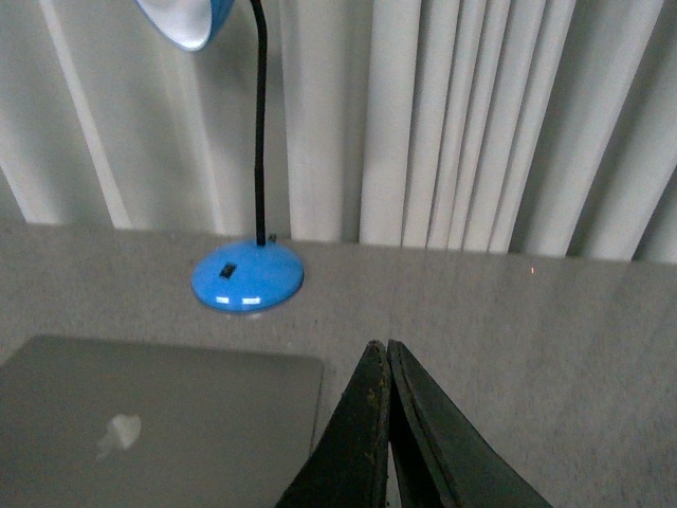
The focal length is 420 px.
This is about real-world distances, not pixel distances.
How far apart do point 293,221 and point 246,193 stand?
0.255ft

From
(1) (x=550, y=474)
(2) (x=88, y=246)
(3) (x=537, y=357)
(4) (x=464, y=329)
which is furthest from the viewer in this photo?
(2) (x=88, y=246)

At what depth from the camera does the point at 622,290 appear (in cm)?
53.4

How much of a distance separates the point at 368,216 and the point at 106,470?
0.417 meters

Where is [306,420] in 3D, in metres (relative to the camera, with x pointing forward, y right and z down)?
(0.359, -0.028, 0.138)

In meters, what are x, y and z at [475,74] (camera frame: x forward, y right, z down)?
(0.465, 0.151, -0.205)

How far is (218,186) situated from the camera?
58.7cm

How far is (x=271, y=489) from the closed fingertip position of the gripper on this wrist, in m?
0.263

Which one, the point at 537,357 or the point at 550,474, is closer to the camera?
the point at 550,474

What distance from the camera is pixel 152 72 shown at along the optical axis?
1.793 feet

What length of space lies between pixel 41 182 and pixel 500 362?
2.208ft

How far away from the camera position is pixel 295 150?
0.551 metres

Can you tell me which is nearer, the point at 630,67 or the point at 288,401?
the point at 288,401

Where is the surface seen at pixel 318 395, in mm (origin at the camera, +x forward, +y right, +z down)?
(385, -18, 124)

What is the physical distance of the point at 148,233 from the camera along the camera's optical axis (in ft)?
2.087

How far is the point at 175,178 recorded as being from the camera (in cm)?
64.2

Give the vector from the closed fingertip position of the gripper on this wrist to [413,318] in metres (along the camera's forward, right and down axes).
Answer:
(0.381, 0.077, 0.045)

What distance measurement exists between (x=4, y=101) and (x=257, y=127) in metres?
0.359

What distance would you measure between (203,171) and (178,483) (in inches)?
16.08

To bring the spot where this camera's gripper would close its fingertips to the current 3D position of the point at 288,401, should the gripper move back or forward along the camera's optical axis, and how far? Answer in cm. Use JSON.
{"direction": "forward", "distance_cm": 27.5}

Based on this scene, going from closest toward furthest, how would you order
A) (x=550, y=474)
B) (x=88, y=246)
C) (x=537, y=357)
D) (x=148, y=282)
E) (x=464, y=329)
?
(x=550, y=474) < (x=537, y=357) < (x=464, y=329) < (x=148, y=282) < (x=88, y=246)

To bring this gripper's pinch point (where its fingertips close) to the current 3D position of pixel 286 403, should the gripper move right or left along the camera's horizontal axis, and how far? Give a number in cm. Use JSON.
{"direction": "left", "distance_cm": 5.5}

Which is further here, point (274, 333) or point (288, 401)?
point (274, 333)

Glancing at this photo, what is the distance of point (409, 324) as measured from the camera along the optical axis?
0.473 m

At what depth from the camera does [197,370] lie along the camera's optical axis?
404 mm

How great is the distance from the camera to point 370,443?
6.6 centimetres

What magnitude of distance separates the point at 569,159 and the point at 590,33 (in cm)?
14.1
